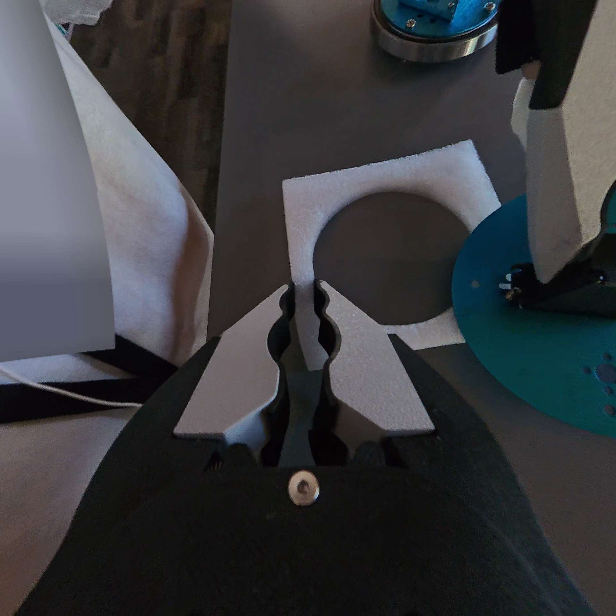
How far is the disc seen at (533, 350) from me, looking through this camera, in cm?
12 centimetres

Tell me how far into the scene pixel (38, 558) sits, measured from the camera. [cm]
11 centimetres

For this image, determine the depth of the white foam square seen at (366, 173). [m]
0.17 metres

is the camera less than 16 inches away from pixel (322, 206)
Yes

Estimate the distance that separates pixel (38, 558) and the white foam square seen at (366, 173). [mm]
255 millimetres

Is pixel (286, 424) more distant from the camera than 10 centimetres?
Yes

